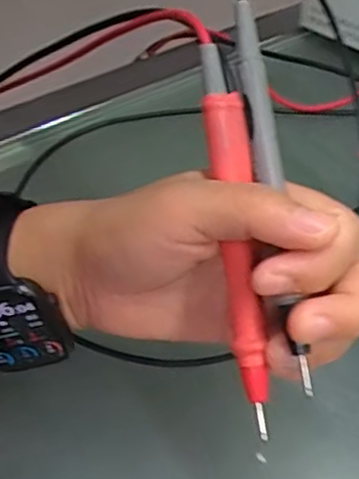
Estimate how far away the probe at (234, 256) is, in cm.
23.6
